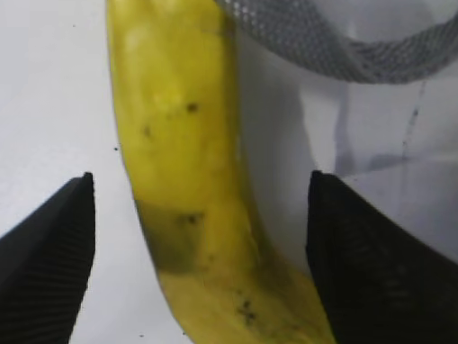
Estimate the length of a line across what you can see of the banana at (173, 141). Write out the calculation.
Real span ≈ 2.9 cm
Endpoints: (123, 158), (238, 121)
Apparent span = √((238 - 123)² + (158 - 121)²) = 121 px
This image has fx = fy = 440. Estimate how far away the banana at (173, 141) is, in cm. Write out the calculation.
Depth = focal length · real span / apparent span = 440 · 2.9 / 121 = 10.5 cm
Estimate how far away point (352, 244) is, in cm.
9.0
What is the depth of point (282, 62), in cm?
14.7
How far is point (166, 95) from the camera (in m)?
0.099
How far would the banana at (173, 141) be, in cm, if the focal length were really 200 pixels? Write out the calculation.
Depth = focal length · real span / apparent span = 200 · 2.9 / 121 = 4.8 cm
